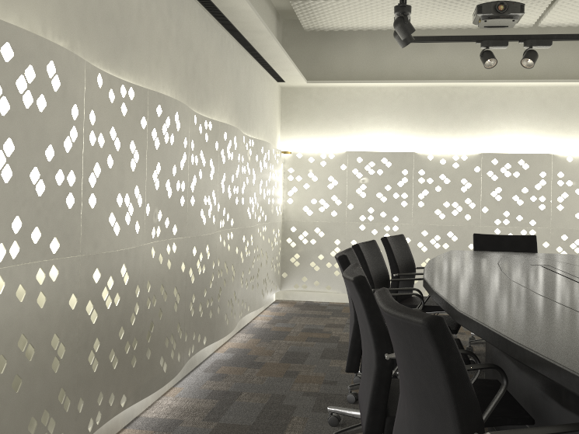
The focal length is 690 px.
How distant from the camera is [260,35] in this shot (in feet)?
14.6

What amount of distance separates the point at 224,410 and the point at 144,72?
5.08ft

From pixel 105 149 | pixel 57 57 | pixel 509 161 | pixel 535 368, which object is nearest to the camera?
pixel 535 368

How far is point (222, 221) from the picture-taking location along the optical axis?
14.0 feet

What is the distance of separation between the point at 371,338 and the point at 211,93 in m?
2.49

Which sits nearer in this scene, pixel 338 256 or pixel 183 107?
pixel 338 256

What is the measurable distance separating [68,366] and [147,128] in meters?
1.06

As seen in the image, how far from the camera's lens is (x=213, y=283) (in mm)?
4008

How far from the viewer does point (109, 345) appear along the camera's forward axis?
101 inches

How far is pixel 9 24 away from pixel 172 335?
72.3 inches

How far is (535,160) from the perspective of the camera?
19.8ft

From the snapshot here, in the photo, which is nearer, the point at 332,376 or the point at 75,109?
the point at 75,109

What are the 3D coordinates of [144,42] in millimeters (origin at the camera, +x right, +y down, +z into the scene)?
(-630, -758, 2957)

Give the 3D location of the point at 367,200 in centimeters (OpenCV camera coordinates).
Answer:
(71, -15, 629)

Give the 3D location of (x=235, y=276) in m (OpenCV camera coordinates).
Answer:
(-0.36, 0.39, 4.56)

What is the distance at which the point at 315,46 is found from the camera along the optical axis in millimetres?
6468

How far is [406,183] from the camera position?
6227mm

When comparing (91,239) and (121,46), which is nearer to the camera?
(91,239)

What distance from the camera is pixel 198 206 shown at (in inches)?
143

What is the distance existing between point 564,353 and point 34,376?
145cm

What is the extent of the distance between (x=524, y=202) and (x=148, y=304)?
4042 mm

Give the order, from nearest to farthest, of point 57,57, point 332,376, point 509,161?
point 57,57
point 332,376
point 509,161

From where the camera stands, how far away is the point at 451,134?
6.30 metres
